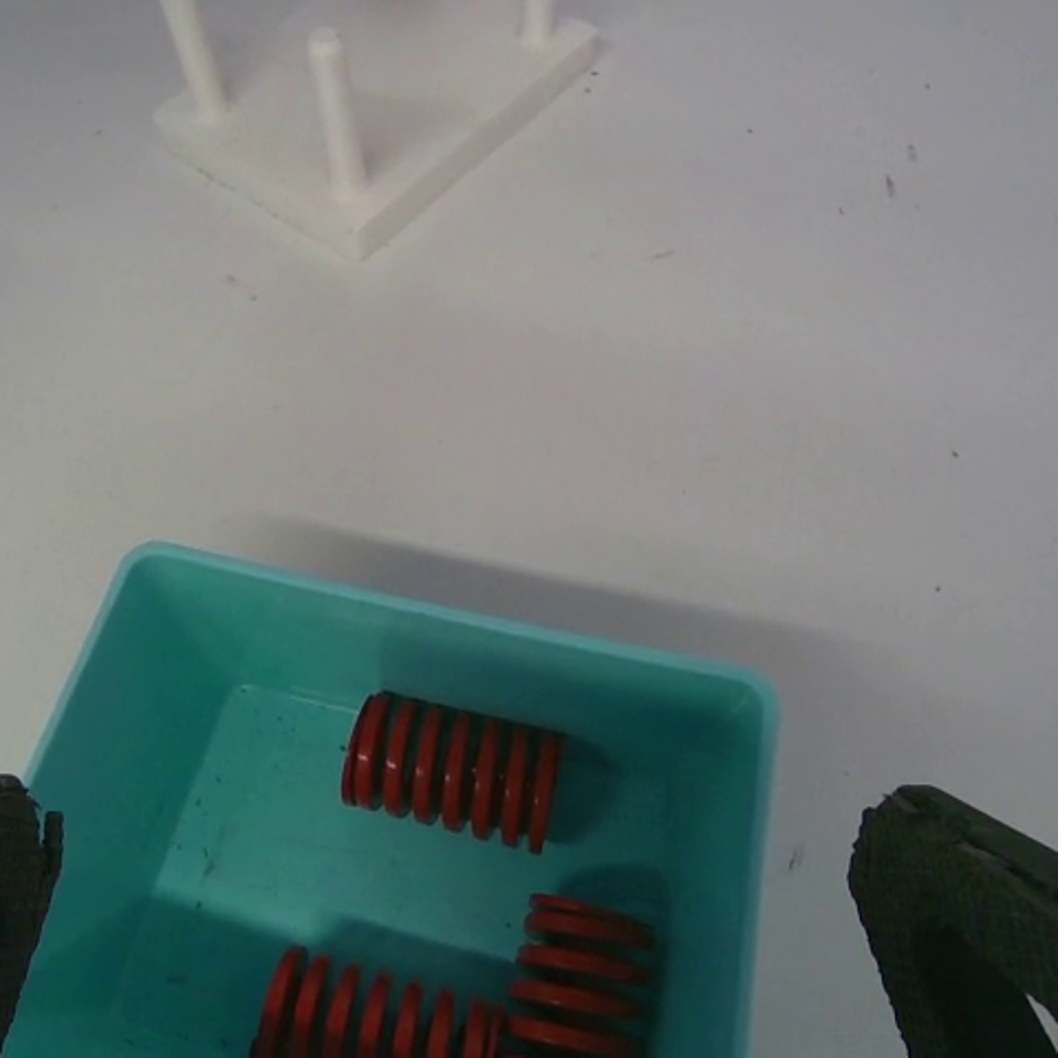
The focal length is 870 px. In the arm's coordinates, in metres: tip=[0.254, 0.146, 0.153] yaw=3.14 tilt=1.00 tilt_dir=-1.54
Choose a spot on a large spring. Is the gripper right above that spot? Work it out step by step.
Large spring: at (580, 986)
Spot straight below the gripper: (479, 947)
Error right in the image ~ 0.022 m
Error up in the image ~ -0.010 m
Image right, in the arm's axes = (cos(yaw), sin(yaw)) = (cos(3.14), sin(3.14)) = (-1.000, 0.002)
Image up, in the arm's axes = (-sin(yaw), cos(yaw)) = (-0.002, -1.000)
Move = error right * image right + error up * image up = 0.022 * (-1.000, 0.002) + (-0.010) * (-0.002, -1.000) = (-0.022, 0.010) m
Target = tip + move = (0.254, 0.146) + (-0.022, 0.010) = (0.232, 0.156) m
Length of the move = sqrt((-0.022)**2 + 0.010**2) = 0.024 m
Lined up (within 0.02 m)? 0.024 >= 0.02, so no
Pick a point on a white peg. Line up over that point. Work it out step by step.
White peg: at (327, 49)
Spot straight below the gripper: (479, 947)
Error right in the image ~ -0.041 m
Error up in the image ~ 0.266 m
Image right, in the arm's axes = (cos(yaw), sin(yaw)) = (cos(3.14), sin(3.14)) = (-1.000, 0.002)
Image up, in the arm's axes = (-sin(yaw), cos(yaw)) = (-0.002, -1.000)
Move = error right * image right + error up * image up = -0.041 * (-1.000, 0.002) + 0.266 * (-0.002, -1.000) = (0.040, -0.266) m
Target = tip + move = (0.254, 0.146) + (0.040, -0.266) = (0.294, -0.120) m
Length of the move = sqrt(0.040**2 + (-0.266)**2) = 0.269 m
Lined up already (within 0.02 m)? 0.269 >= 0.02, so no
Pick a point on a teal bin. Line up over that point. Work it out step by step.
Teal bin: at (188, 759)
Spot straight below the gripper: (479, 947)
Error right in the image ~ -0.078 m
Error up in the image ~ 0.047 m
Image right, in the arm's axes = (cos(yaw), sin(yaw)) = (cos(3.14), sin(3.14)) = (-1.000, 0.002)
Image up, in the arm's axes = (-sin(yaw), cos(yaw)) = (-0.002, -1.000)
Move = error right * image right + error up * image up = -0.078 * (-1.000, 0.002) + 0.047 * (-0.002, -1.000) = (0.078, -0.047) m
Target = tip + move = (0.254, 0.146) + (0.078, -0.047) = (0.332, 0.099) m
Length of the move = sqrt(0.078**2 + (-0.047)**2) = 0.091 m
Lined up already (within 0.02 m)? 0.091 >= 0.02, so no
